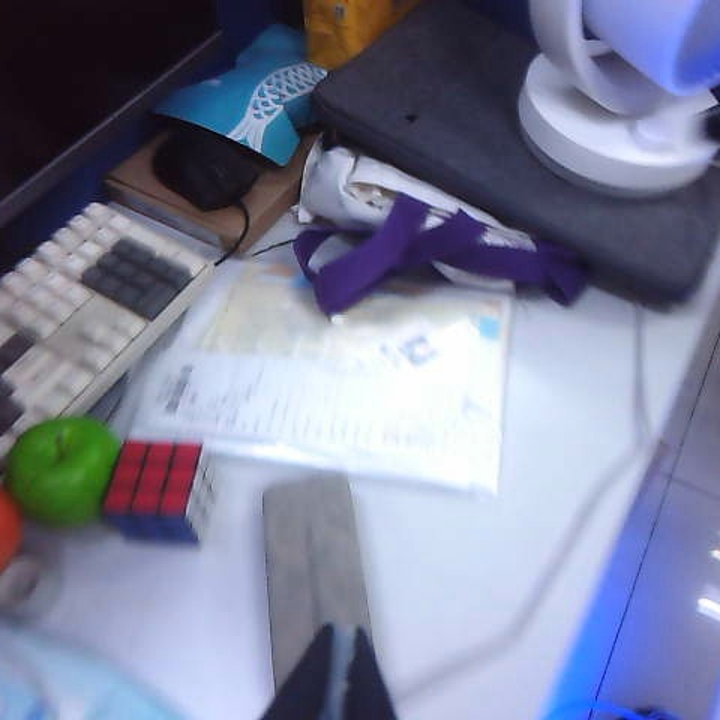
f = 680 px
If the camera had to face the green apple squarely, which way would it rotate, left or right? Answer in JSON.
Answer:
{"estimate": "left"}
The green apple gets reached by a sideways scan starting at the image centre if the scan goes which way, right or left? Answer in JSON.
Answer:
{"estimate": "left"}
